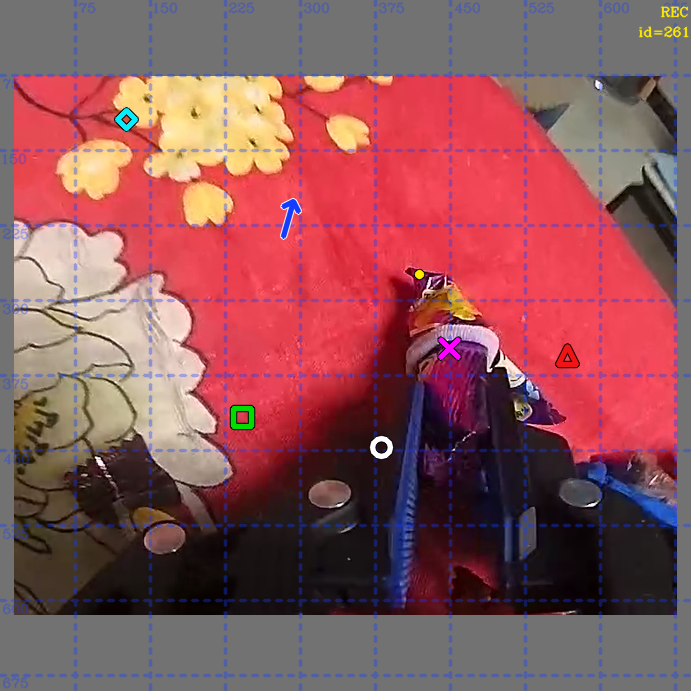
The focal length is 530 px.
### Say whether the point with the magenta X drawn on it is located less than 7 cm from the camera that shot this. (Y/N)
N

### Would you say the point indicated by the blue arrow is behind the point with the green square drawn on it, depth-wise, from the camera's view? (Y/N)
Y

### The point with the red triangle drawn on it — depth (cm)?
18.5

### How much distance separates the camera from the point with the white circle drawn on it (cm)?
9.6

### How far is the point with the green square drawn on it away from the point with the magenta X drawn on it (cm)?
5.5

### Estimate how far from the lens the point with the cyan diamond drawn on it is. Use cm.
15.4

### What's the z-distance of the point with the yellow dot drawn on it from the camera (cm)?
16.2

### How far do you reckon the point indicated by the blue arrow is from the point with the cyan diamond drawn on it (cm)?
6.4

